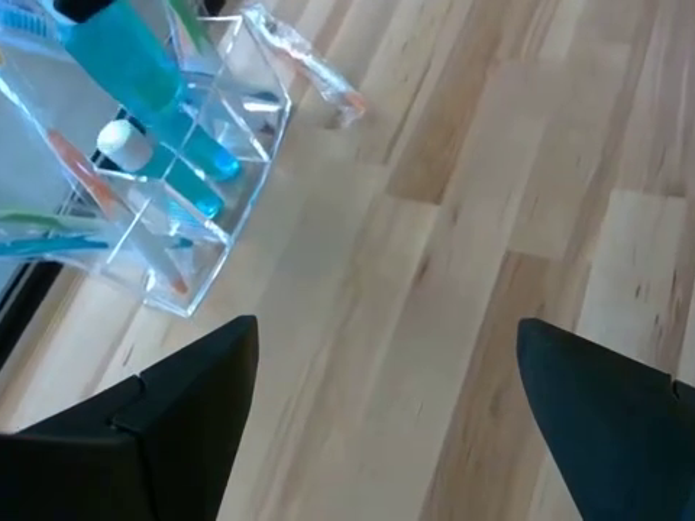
point (655, 123) depth: 10in
closer to camera (point (301, 469) vs point (500, 80)): Point (301, 469)
point (249, 148)/point (482, 450) closer to camera: Point (482, 450)
point (604, 285) distance from viewpoint: 9in
